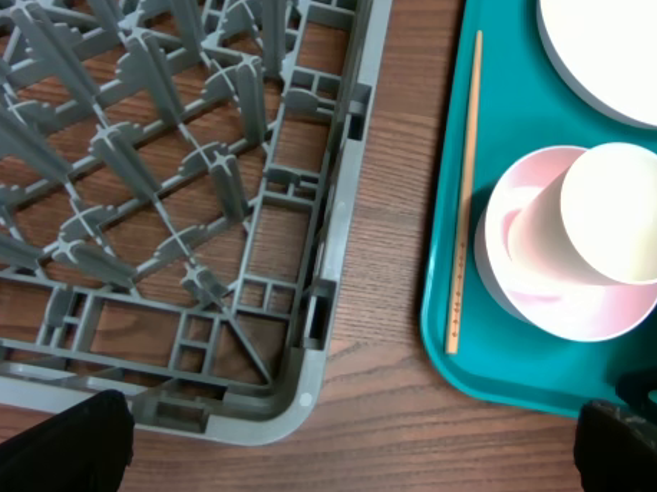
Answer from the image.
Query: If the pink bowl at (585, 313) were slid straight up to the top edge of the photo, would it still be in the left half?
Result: No.
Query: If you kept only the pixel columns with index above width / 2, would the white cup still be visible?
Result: Yes.
